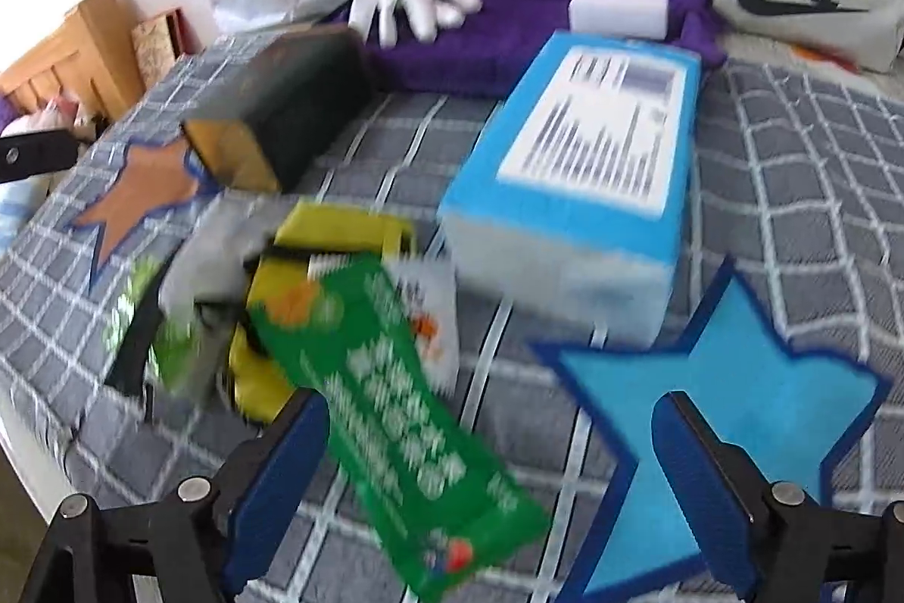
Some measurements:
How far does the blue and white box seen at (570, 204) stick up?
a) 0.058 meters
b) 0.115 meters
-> a) 0.058 meters
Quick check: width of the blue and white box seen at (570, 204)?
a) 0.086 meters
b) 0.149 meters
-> a) 0.086 meters
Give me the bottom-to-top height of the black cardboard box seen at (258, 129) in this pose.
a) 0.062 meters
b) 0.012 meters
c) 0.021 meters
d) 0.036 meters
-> a) 0.062 meters
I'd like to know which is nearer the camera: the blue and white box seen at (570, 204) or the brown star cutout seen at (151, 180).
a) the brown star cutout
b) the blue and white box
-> b) the blue and white box
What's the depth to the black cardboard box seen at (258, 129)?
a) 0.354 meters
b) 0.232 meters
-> b) 0.232 meters
